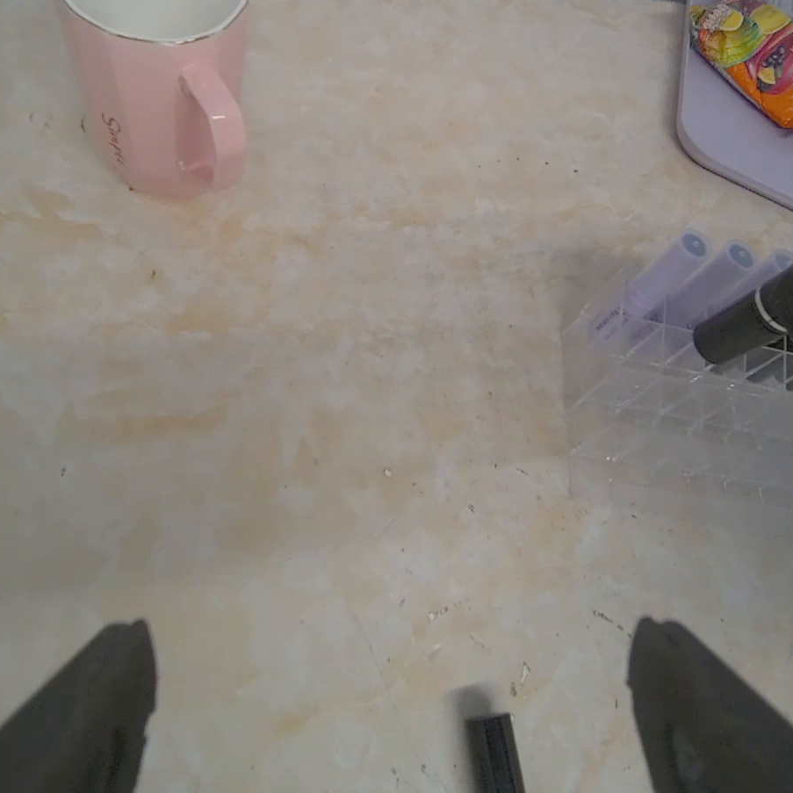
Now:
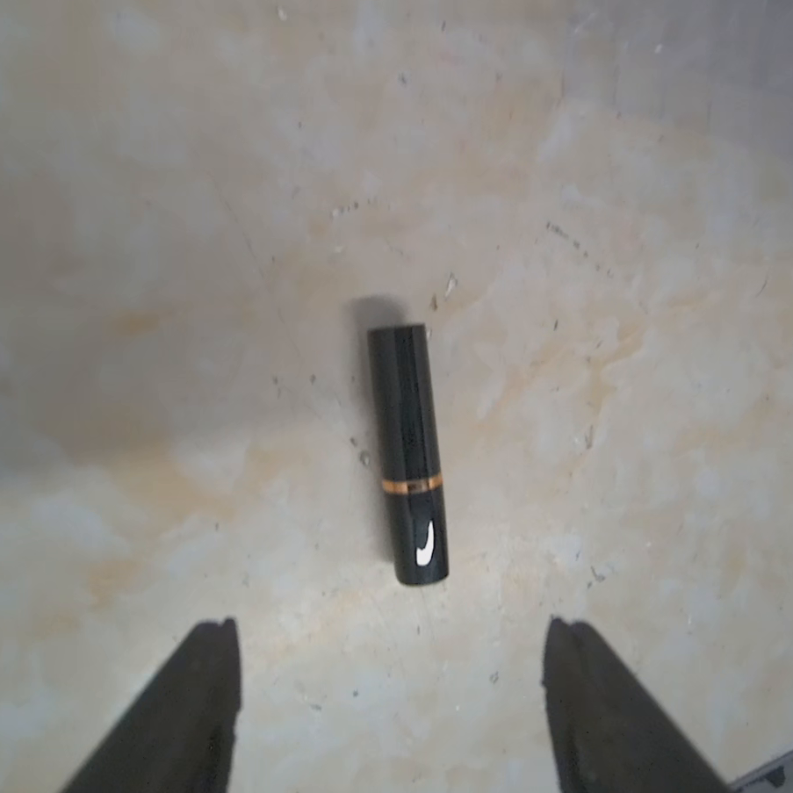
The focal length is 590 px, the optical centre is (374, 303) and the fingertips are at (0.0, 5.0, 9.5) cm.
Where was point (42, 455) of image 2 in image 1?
out of view
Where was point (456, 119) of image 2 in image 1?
[512, 533]
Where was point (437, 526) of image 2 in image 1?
out of view
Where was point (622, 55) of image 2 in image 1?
[619, 468]
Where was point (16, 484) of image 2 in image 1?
out of view
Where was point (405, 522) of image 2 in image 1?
out of view
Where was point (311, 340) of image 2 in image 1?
[419, 730]
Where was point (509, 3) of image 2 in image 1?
[538, 444]
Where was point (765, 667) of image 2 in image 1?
out of view
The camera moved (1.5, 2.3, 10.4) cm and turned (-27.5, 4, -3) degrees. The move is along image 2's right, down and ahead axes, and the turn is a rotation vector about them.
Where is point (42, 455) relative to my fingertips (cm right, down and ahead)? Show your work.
Same point in image 1: out of view, so can't triangulate
Depth by eye ≈ 16.9 cm
Right of the camera ≈ -9.5 cm
Down from the camera ≈ 4.1 cm
Offset = (right, down, depth) - fingertips = (-9.5, 4.1, 16.9) - (0.0, 5.0, 9.5) = (-9.5, -0.9, 7.4) cm
Between the fingers? no
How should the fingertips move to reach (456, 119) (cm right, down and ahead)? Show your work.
Same point in image 1: (512, 533)
Lens distortion: small, but non-square pixels can throw off triangulation
Depth by eye ≈ 21.4 cm
Right of the camera ≈ 3.0 cm
Down from the camera ≈ -6.2 cm
Offset = (right, down, depth) - fingertips = (3.0, -6.2, 21.4) - (0.0, 5.0, 9.5) = (3.0, -11.2, 11.9) cm
Between the fingers? no
